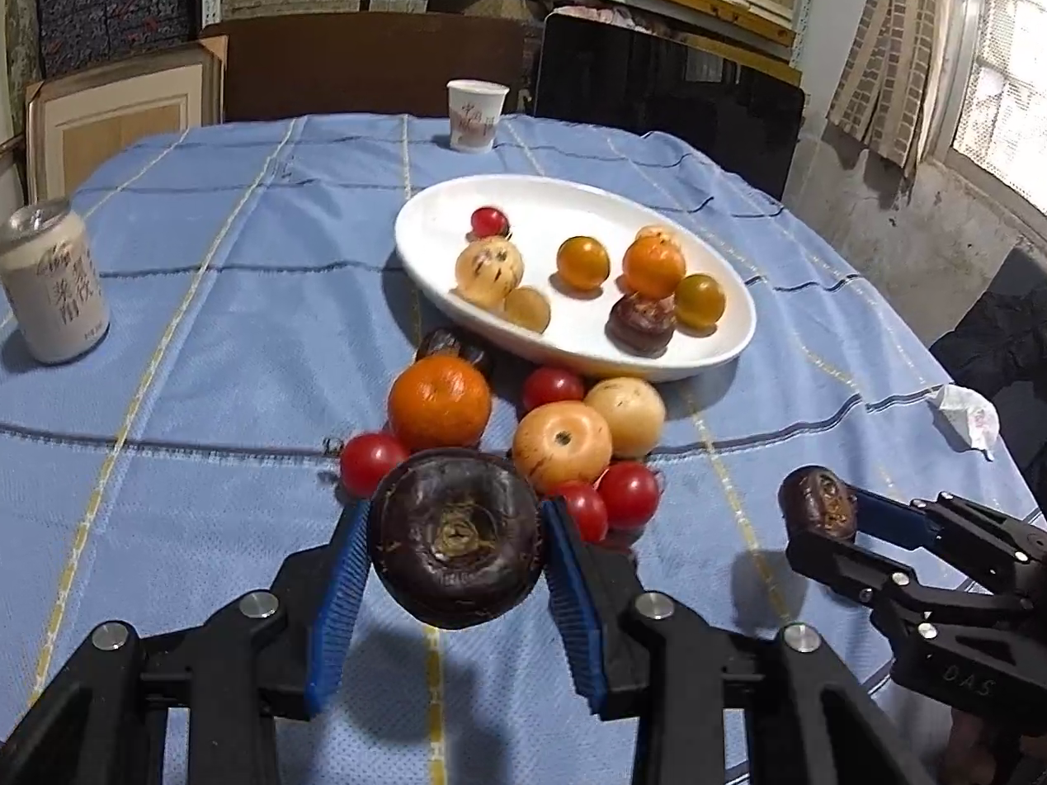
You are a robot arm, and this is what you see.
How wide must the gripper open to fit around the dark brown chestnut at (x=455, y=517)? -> 3.7 cm.
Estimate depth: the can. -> 21.1 cm.
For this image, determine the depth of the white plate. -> 41.5 cm.
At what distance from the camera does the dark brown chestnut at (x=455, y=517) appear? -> 10.8 cm.
